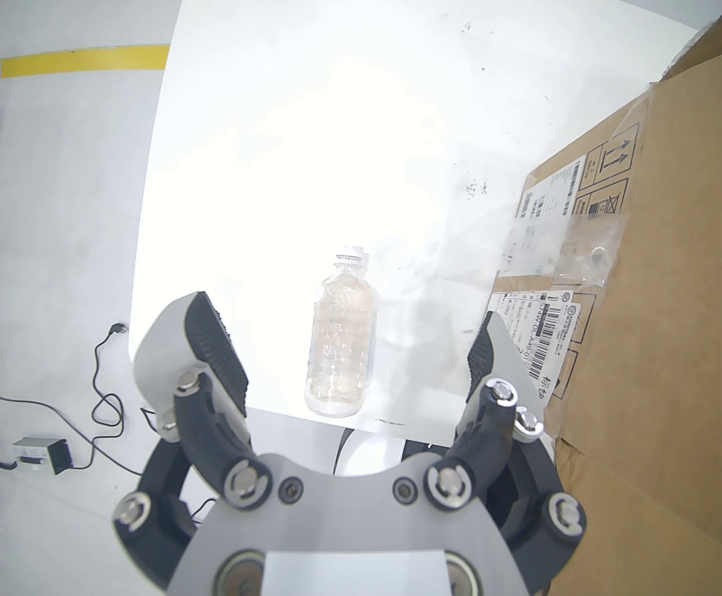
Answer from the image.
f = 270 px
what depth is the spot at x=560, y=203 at I'd estimate 0.226 m.
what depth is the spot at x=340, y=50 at I'd estimate 0.305 m.
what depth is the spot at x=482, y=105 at I'd estimate 0.299 m.
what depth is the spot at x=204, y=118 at I'd estimate 0.323 m.
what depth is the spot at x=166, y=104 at I'd estimate 0.324 m.
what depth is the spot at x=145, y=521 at I'd estimate 0.056 m.
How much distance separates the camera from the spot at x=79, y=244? It's about 0.973 m away.
